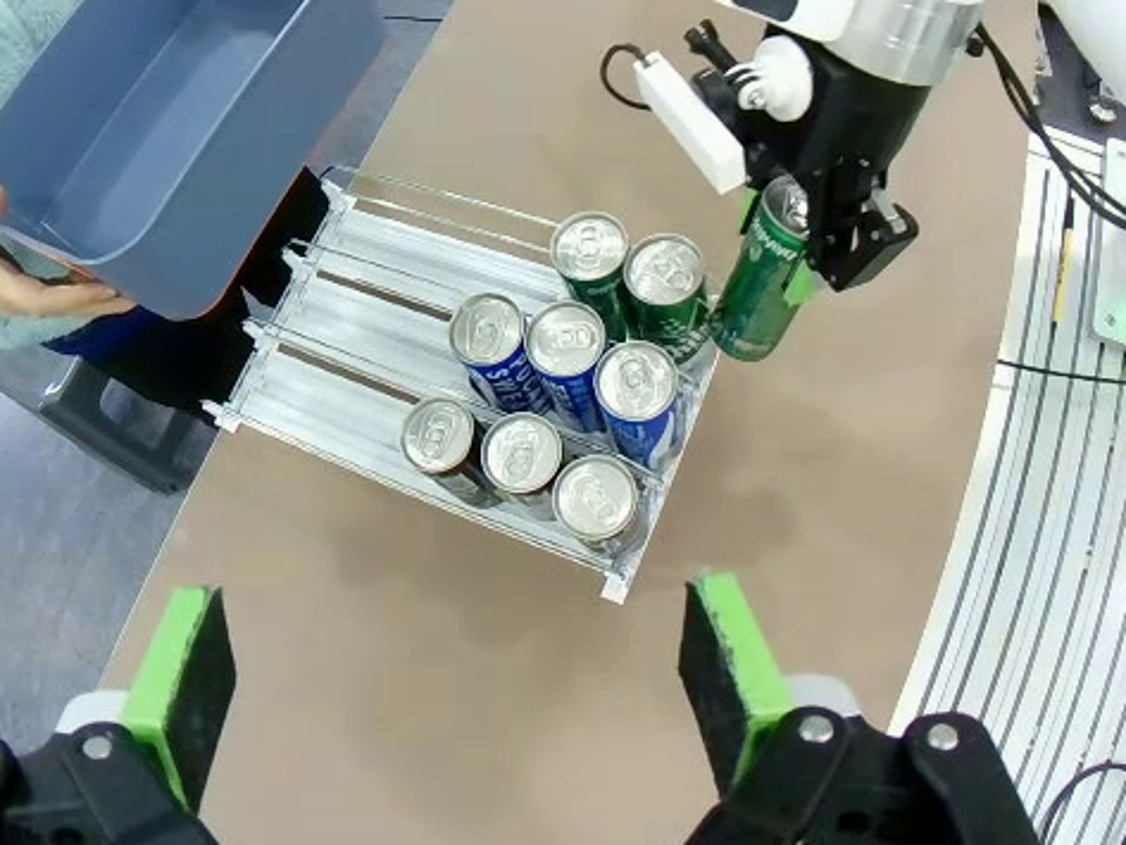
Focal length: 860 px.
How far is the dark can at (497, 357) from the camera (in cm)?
54.5
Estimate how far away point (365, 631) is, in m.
0.635
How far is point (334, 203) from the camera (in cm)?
78.3
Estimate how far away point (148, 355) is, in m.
0.846
